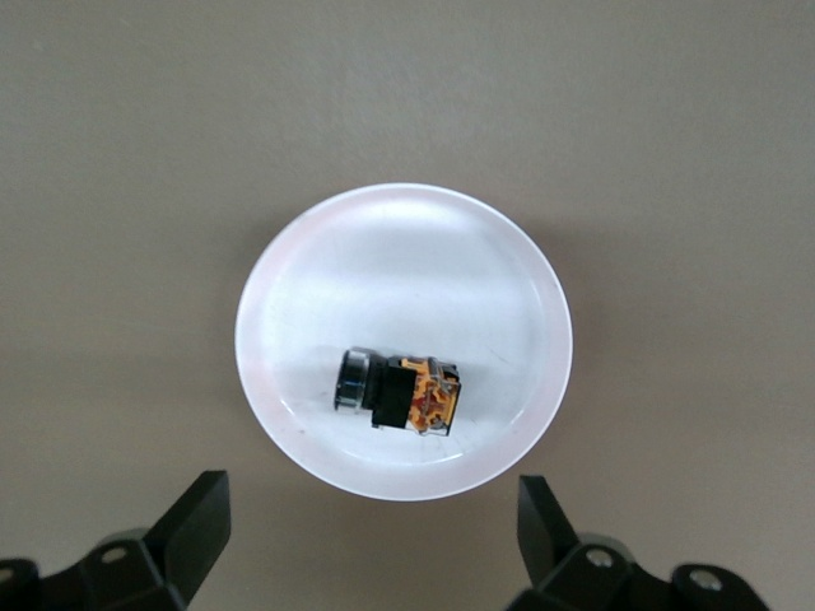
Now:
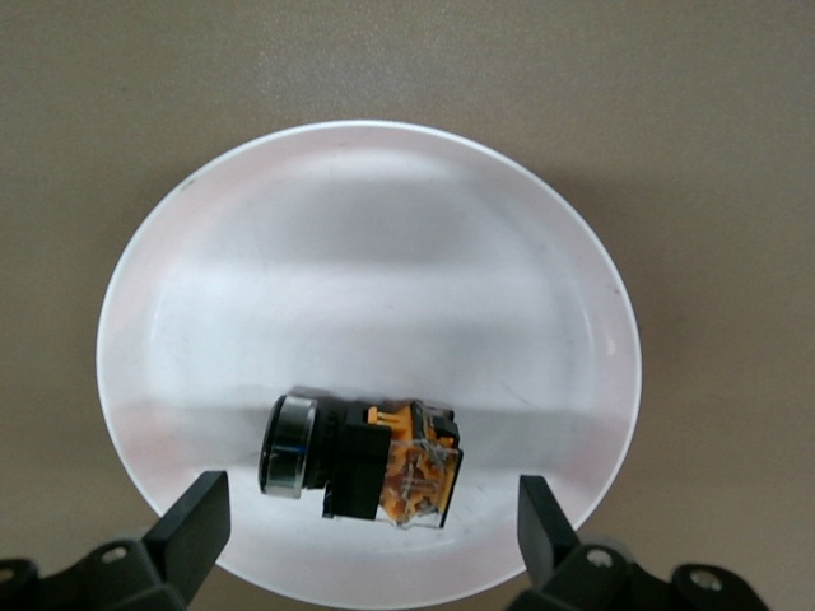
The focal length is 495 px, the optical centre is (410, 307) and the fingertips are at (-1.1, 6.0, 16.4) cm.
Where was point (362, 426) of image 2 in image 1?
[398, 368]
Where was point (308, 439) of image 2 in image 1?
[365, 377]
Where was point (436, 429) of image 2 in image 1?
[444, 372]
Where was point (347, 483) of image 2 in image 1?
[388, 403]
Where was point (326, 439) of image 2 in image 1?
[376, 376]
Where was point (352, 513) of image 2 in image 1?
[390, 423]
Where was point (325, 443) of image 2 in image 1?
[375, 378]
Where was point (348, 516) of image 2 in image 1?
[388, 425]
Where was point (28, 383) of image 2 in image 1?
[181, 341]
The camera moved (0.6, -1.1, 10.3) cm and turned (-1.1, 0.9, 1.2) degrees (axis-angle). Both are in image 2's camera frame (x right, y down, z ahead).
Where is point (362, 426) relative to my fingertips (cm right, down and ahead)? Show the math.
In image 1: (398, 368)
Lens distortion: small
Corrected for the turn = (398, 368) rotated by (1.1, -0.9, -1.2) degrees = (391, 359)
Parallax in y = 359 − 426 = -67 px
Pixels from centre = 359 − 307 = 52 px
Depth = (focal length × move down − pixels from centre × move ahead) / parallax = (495 × (-1.1) − 52 × 10.3) / (-67) = (-544.5 − 535.6) / (-67) = -1080.1 / (-67) = 16.1 cm
Right of the camera = (x − centre x) × depth / focal length = (362 − 410) × 16.1 / 495 = -1.6 cm
Down from the camera = (y − centre y) × depth / focal length = (426 − 307) × 16.1 / 495 = 3.9 cm
Offset = (right, down, depth) − fingertips = (-1.6, 3.9, 16.1) − (-1.1, 6.0, 16.4) = (-0.5, -2.1, -0.3) cm
Between the fingers? no
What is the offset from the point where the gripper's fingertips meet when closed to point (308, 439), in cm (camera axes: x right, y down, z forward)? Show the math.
In image 1: (365, 377)
Lens distortion: small
Corrected for the turn = (365, 377) rotated by (1.1, -0.9, -1.2) degrees = (359, 368)
Parallax in y = 368 − 439 = -71 px
Pixels from centre = 368 − 307 = 61 px
Depth = (focal length × move down − pixels from centre × move ahead) / parallax = (495 × (-1.1) − 61 × 10.3) / (-71) = (-544.5 − 628.3) / (-71) = -1172.8 / (-71) = 16.5 cm
Right of the camera = (x − centre x) × depth / focal length = (308 − 410) × 16.5 / 495 = -3.4 cm
Down from the camera = (y − centre y) × depth / focal length = (439 − 307) × 16.5 / 495 = 4.4 cm
Offset = (right, down, depth) − fingertips = (-3.4, 4.4, 16.5) − (-1.1, 6.0, 16.4) = (-2.3, -1.6, 0.1) cm
Between the fingers? maybe
